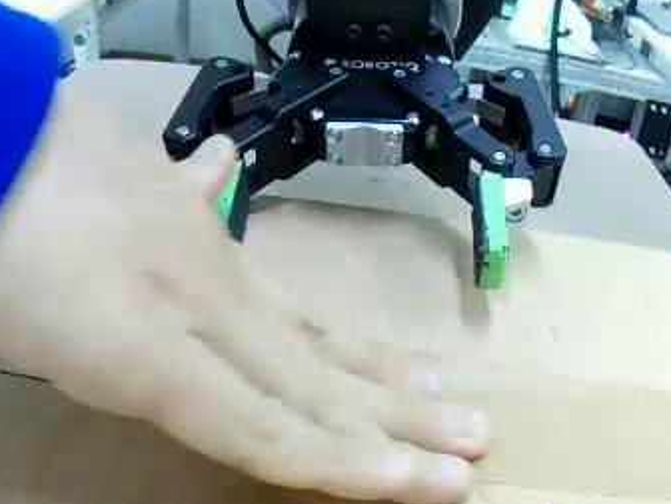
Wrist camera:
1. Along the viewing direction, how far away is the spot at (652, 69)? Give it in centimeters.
About 164.8 cm.
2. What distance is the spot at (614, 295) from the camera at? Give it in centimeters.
About 27.1 cm.
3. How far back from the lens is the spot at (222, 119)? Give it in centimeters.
About 28.9 cm.
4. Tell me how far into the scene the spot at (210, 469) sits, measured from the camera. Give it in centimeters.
About 17.8 cm.
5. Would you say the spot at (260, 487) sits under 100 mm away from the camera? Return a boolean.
False
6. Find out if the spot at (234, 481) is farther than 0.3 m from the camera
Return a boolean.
False
